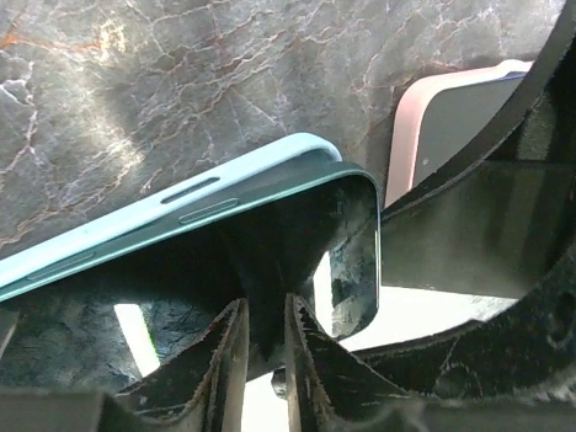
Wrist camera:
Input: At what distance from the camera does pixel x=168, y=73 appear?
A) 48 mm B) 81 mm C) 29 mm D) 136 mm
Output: D) 136 mm
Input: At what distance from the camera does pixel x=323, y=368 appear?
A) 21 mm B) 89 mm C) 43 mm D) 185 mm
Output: B) 89 mm
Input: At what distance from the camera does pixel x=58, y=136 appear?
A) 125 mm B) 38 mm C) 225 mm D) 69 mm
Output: A) 125 mm
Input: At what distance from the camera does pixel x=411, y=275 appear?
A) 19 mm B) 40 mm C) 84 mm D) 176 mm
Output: D) 176 mm
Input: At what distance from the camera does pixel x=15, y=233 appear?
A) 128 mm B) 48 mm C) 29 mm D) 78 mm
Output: A) 128 mm
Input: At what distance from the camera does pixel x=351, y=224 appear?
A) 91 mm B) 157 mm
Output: B) 157 mm
